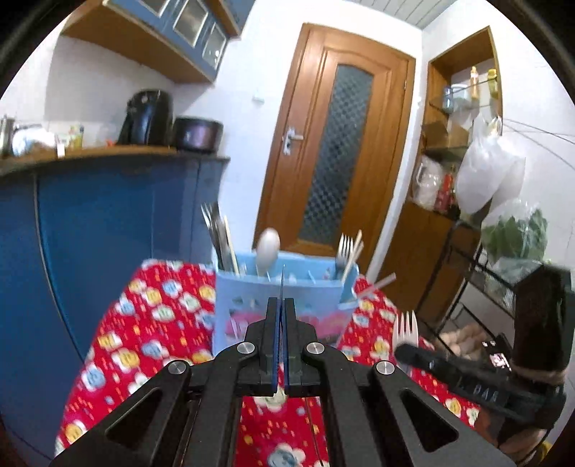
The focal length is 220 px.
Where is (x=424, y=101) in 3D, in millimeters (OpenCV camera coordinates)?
(968, -992, 1051)

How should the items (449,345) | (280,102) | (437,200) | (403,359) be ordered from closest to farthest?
(403,359), (449,345), (437,200), (280,102)

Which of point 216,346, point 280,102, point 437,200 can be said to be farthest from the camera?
point 280,102

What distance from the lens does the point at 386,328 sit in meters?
0.394

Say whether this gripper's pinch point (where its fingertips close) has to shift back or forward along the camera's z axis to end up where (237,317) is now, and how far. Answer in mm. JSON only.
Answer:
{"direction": "forward", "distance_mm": 109}

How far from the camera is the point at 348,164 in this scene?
1.340 meters

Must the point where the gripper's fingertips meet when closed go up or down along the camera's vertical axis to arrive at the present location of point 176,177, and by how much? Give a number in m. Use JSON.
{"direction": "up", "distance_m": 0.317}

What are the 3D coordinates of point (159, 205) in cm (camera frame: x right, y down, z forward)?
(-47.1, -15.4, 73.9)

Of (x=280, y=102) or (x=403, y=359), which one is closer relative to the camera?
(x=403, y=359)

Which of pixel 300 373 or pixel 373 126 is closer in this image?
pixel 300 373

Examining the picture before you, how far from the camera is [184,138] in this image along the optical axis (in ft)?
3.370

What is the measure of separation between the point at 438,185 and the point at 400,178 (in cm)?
34.7

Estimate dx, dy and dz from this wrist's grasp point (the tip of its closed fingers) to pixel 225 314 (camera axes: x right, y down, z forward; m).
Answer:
(-0.065, 0.043, 0.108)

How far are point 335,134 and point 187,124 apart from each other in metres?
0.899

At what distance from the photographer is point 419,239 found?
1034 mm

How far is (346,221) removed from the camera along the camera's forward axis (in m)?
1.466

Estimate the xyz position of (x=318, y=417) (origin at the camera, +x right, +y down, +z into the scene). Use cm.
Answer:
(4.1, 20.1, 20.0)

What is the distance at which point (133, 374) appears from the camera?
0.189 m

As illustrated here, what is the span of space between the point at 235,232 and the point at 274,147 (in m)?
0.648

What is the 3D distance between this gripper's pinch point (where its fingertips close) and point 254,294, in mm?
106

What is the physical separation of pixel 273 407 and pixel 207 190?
1.208 meters

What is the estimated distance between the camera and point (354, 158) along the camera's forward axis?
1.324 meters

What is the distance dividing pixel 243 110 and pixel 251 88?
0.555 ft

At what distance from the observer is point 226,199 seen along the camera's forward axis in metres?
1.470

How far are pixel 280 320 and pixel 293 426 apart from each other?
180 millimetres

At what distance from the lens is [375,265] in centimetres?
153.5

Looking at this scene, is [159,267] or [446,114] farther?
[446,114]
